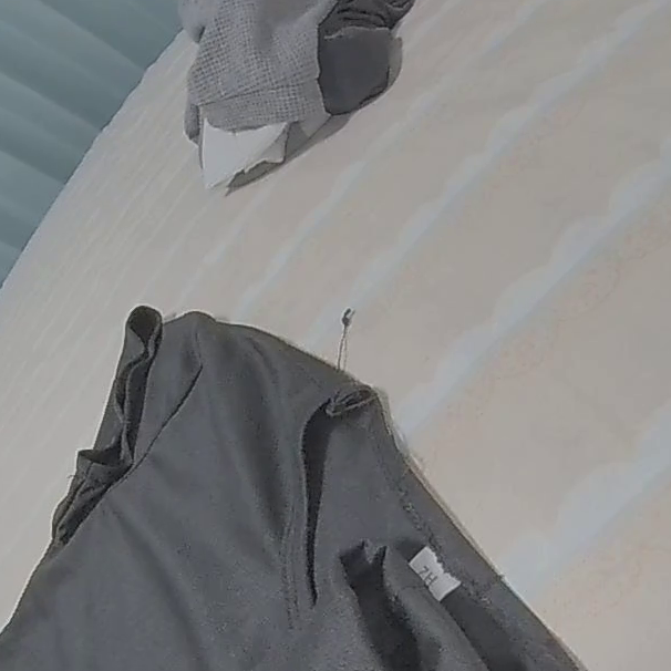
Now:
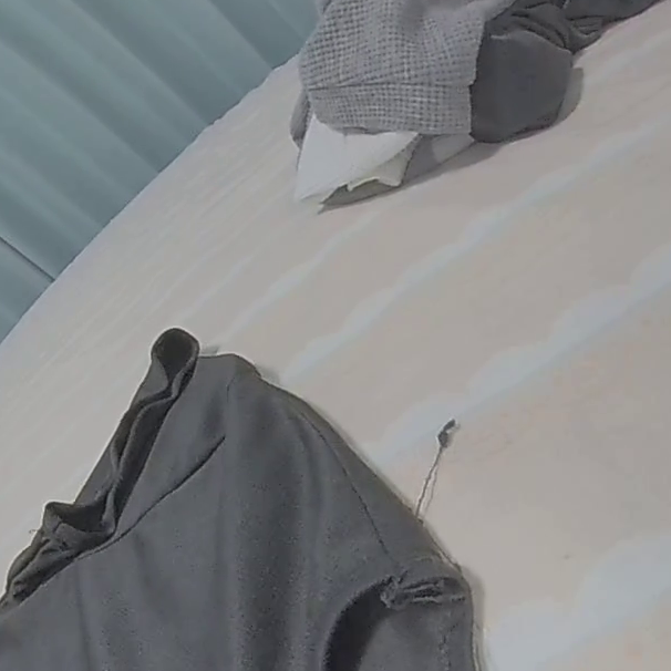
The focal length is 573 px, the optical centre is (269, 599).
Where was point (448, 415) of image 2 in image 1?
[345, 307]
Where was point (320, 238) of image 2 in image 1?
[233, 214]
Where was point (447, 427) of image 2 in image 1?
[346, 314]
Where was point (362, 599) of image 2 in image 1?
[315, 416]
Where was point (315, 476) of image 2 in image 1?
[271, 368]
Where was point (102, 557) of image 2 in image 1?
[128, 481]
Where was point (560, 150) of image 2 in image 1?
[391, 110]
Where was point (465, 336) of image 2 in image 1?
[347, 256]
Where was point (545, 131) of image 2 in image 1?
[379, 97]
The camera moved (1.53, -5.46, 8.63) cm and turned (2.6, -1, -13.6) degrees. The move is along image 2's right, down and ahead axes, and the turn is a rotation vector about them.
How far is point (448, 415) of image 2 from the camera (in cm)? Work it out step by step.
In image 1: (345, 307)
Lens distortion: too large to triangulate
Estimated depth ≈ 16.1 cm
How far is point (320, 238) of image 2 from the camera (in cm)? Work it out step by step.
In image 1: (233, 214)
Lens distortion: too large to triangulate
Estimated depth ≈ 28.0 cm
